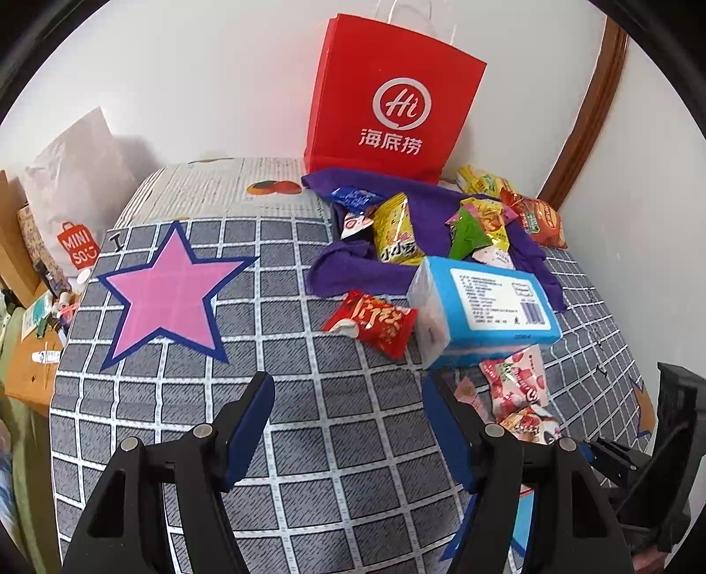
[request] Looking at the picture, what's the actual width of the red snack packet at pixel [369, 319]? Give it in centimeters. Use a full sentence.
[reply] From the image, the width of the red snack packet at pixel [369, 319] is estimated at 4.1 centimeters.
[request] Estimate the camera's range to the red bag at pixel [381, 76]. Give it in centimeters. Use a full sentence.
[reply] The red bag at pixel [381, 76] is at a depth of 25.4 centimeters.
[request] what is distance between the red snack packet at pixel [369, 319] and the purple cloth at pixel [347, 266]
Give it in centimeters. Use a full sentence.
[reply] A straight line from the red snack packet at pixel [369, 319] to the purple cloth at pixel [347, 266] would be 5.4 centimeters long.
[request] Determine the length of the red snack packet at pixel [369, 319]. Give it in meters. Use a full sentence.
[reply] Along its longest axis, the red snack packet at pixel [369, 319] measures 0.068 meters.
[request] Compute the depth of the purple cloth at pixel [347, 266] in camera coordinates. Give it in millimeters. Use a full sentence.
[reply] From where the picture was taken, the purple cloth at pixel [347, 266] is about 242 millimeters away.
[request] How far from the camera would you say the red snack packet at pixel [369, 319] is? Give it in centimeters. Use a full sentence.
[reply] The depth of the red snack packet at pixel [369, 319] is 22.6 centimeters.
